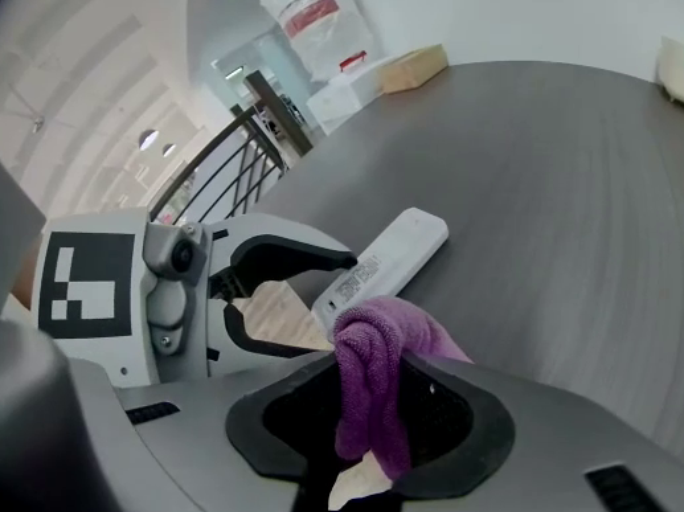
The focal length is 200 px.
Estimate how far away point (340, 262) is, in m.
0.15
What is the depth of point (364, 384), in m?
0.09
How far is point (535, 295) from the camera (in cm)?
10.9
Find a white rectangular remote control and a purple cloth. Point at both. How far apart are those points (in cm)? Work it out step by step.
White rectangular remote control: pixel (405, 246), depth ≈ 15.4 cm
Purple cloth: pixel (372, 332), depth ≈ 9.6 cm
Gap in the image plane ≈ 5.2 cm
Depth gap = 15.4 − 9.6 = 5.8 cm
Total distance = √(gap in the image plane² + depth gap²) = √(5.2² + 5.8²) = 7.8 cm
